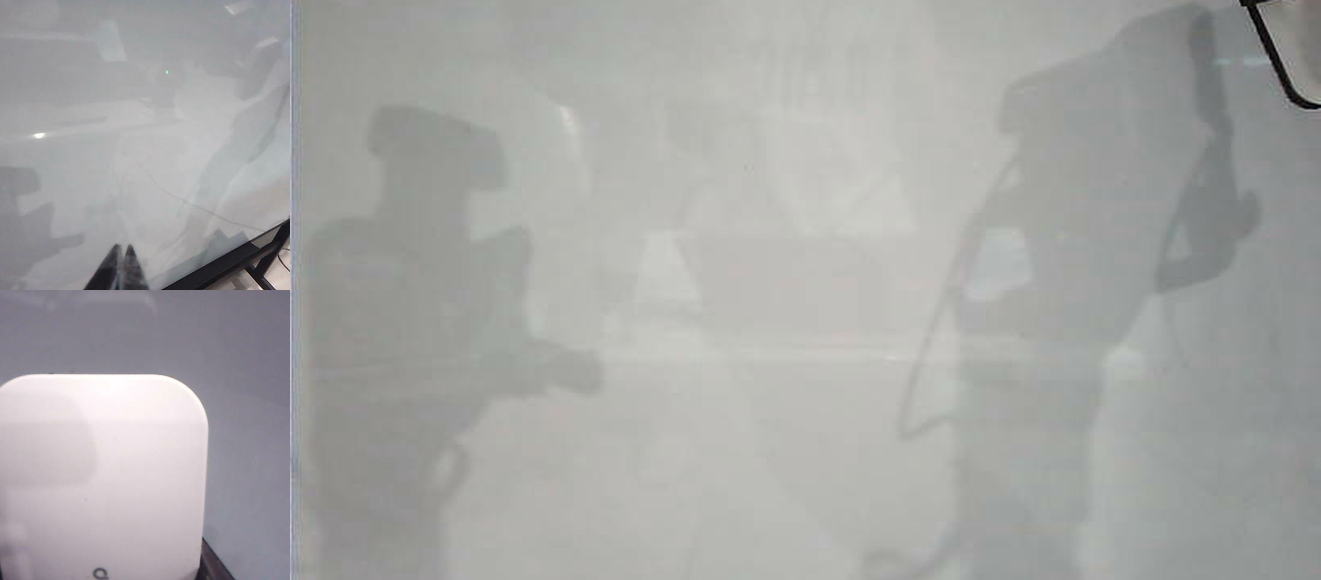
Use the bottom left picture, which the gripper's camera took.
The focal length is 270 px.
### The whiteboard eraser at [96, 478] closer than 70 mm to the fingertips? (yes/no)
yes

